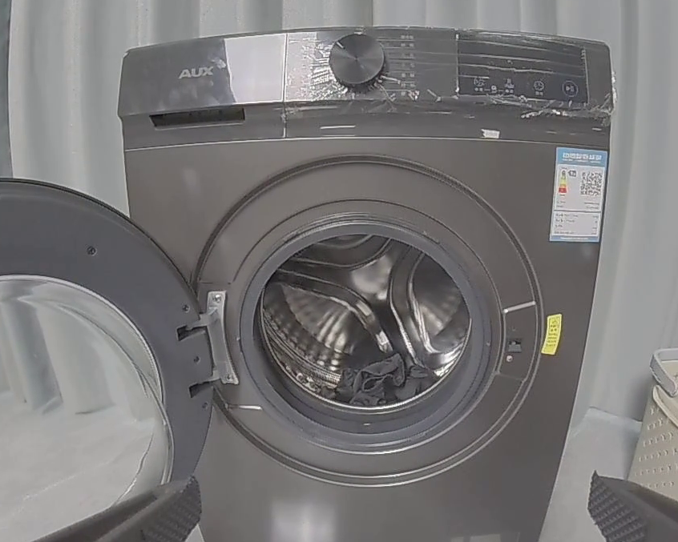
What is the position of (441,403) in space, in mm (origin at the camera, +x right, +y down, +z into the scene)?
(139, 184, 546)

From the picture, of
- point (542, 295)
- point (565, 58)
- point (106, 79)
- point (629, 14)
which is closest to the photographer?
point (565, 58)

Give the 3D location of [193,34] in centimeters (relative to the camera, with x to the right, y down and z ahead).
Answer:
(-35.5, -56.0, 89.3)

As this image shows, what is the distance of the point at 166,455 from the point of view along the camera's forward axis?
0.391m

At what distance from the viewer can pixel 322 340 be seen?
839mm

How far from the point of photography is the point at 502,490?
0.561 m

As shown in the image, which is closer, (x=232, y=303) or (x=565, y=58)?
(x=565, y=58)

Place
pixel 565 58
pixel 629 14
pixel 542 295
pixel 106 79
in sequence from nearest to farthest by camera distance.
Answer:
pixel 565 58, pixel 542 295, pixel 629 14, pixel 106 79

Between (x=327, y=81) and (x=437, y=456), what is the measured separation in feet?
1.696

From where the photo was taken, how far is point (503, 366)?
20.21 inches

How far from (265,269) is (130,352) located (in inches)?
7.26

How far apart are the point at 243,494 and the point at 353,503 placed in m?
0.178

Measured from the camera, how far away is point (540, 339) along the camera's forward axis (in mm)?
490

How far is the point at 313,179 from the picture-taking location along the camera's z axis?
0.482m

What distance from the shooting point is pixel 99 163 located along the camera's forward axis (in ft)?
3.106

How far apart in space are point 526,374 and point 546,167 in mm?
270

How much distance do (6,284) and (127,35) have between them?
0.793 m

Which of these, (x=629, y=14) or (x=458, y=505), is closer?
(x=458, y=505)

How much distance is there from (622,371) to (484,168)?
0.898 m

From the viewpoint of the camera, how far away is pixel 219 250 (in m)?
0.521

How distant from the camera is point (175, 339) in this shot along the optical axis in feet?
1.554

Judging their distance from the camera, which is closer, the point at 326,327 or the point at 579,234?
the point at 579,234

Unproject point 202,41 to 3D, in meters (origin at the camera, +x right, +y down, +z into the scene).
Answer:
(-0.166, -0.270, 0.448)
